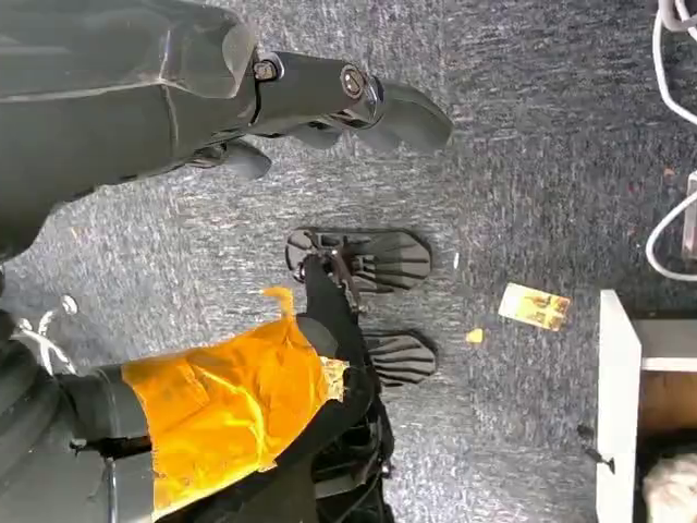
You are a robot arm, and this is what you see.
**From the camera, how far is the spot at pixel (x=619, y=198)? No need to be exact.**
586 mm

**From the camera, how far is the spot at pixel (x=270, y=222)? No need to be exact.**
770 mm

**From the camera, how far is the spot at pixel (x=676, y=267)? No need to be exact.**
591 mm

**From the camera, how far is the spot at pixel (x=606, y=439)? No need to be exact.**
657 mm

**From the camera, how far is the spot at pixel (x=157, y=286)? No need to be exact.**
914 mm

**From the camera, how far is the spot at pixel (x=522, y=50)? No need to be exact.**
566 mm

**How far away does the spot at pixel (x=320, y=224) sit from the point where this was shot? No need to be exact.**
740 mm

